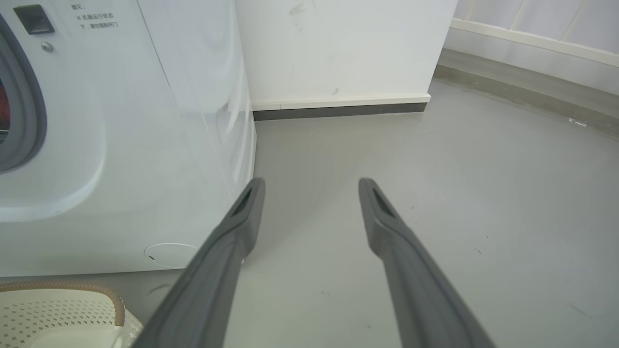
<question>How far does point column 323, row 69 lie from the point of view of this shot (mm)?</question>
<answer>Roughly 822 mm from the viewpoint.</answer>
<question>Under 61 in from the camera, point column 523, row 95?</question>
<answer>yep</answer>
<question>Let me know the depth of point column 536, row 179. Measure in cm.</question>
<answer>69.8 cm or so.</answer>
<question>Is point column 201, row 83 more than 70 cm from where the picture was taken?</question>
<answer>nope</answer>
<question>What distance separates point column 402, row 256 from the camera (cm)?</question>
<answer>Somewhere near 7.4 cm.</answer>
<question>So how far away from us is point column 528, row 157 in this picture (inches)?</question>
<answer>Its depth is about 30.2 in.</answer>
